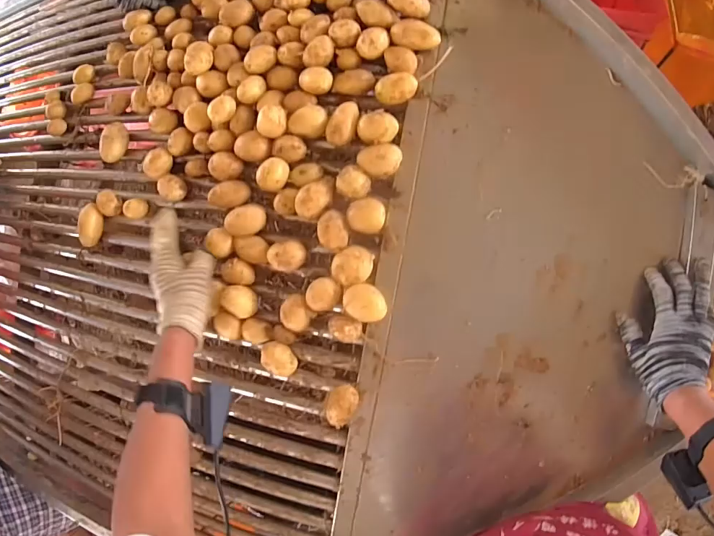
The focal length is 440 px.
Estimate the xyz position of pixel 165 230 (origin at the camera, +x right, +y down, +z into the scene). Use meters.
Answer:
(-0.226, -0.047, 0.488)

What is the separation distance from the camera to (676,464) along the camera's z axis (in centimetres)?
32.9

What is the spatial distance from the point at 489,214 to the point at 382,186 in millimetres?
124

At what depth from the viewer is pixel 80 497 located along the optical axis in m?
0.560

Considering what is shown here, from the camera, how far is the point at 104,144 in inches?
21.49

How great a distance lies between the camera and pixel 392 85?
0.470 m

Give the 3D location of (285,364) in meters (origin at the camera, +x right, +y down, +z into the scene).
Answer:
(-0.080, 0.107, 0.480)

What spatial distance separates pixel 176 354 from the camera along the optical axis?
43.1 cm

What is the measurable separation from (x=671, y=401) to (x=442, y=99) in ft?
1.397

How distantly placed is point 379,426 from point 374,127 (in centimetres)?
33.7

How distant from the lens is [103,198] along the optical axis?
545 mm

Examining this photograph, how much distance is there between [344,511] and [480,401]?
219 millimetres

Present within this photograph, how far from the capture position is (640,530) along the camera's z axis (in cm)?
38.0

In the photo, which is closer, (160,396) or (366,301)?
(160,396)

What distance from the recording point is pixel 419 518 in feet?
1.546

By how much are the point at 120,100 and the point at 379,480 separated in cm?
64.0

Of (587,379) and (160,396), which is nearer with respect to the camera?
(160,396)

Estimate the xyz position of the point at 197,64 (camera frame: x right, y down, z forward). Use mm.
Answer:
(-204, -261, 495)

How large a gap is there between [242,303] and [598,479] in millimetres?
477

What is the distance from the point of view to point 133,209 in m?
0.548
